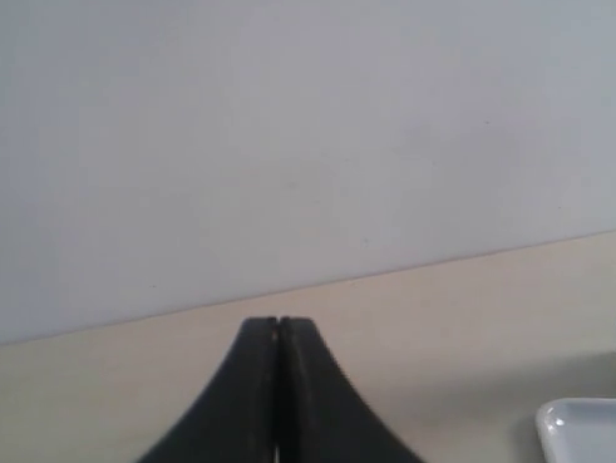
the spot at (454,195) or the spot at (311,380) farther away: spot at (454,195)
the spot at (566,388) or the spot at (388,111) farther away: spot at (388,111)
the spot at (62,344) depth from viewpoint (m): 0.667
